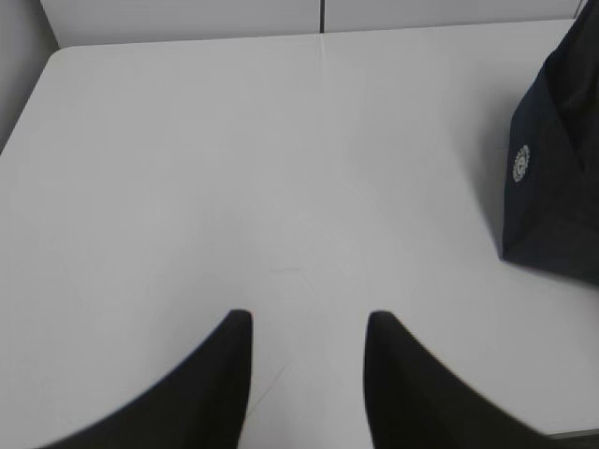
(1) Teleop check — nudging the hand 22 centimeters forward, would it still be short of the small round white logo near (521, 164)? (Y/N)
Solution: Y
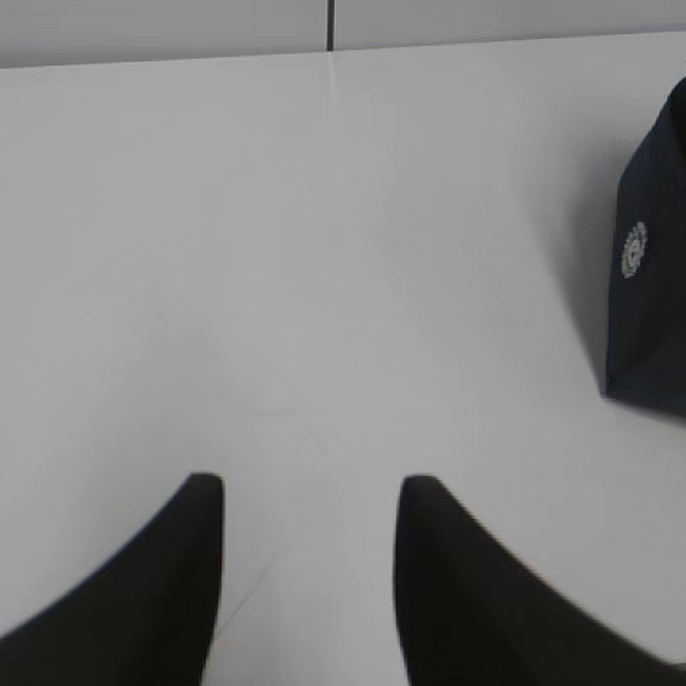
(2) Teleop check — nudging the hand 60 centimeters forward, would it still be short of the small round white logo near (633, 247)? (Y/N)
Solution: N
